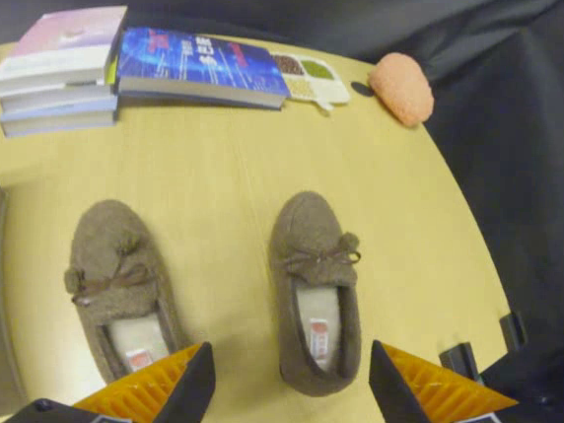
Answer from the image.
**how far away is the spot at (289, 307) from the camera in this shot
I need it in centimetres. Reply in plain English.**
The depth is 26.6 centimetres.

**Is the spot at (240, 123) further away from the camera than the spot at (368, 399)? Answer yes or no.**
Yes.

**what depth is the spot at (497, 146) at
I need it in centimetres. Reply in plain English.**
89.1 centimetres, roughly.

**How much distance separates the camera from the spot at (230, 52)? I need it in centimetres. Reply in plain English.**
Roughly 48.9 centimetres from the viewpoint.

